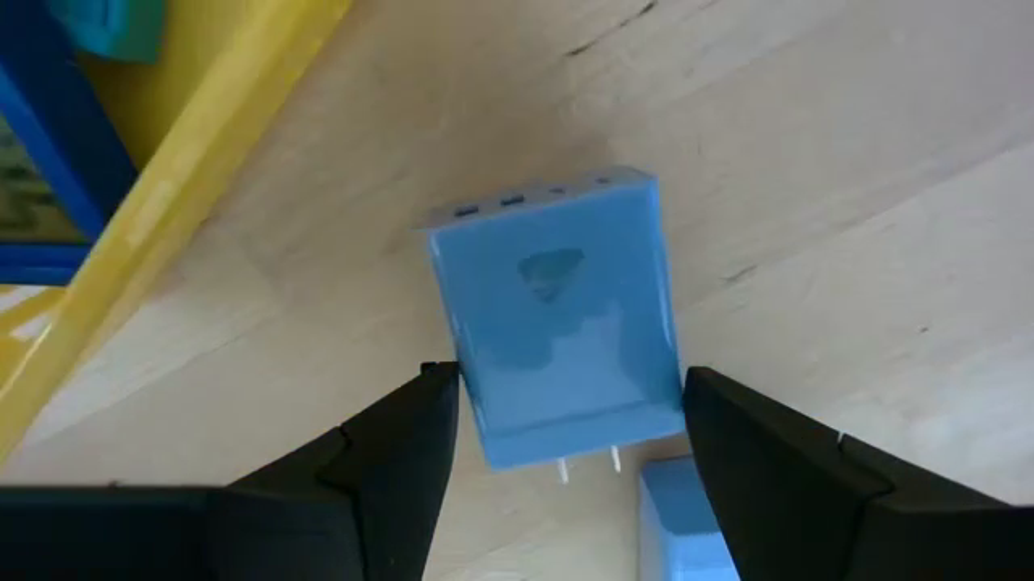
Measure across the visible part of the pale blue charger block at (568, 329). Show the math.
Actual size ≈ 4.4 cm
Opposite edges: (457, 355), (671, 306)
Apparent size = √((671 - 457)² + (355 - 306)²) = 220 px
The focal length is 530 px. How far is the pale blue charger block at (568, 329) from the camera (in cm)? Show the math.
Depth = focal length × actual size / apparent size = 530 × 4.4 / 220 = 10.6 cm
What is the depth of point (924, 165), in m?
0.125
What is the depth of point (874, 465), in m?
0.064
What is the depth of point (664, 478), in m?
0.143
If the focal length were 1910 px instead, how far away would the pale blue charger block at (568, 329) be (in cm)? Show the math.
Depth = focal length × actual size / apparent size = 1910 × 4.4 / 220 = 38.2 cm
